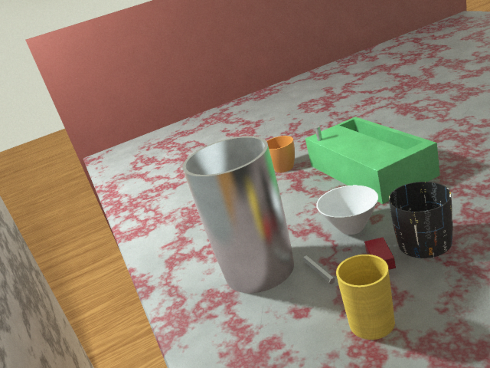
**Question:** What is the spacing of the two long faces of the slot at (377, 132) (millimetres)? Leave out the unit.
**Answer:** 32

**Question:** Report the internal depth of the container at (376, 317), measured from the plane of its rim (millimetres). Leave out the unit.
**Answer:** 66

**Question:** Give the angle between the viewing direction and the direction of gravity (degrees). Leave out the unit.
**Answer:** 65

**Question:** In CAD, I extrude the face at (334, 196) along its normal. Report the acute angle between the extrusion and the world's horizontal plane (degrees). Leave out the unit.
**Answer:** 26

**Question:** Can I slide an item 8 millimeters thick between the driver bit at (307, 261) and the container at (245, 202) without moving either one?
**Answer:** yes

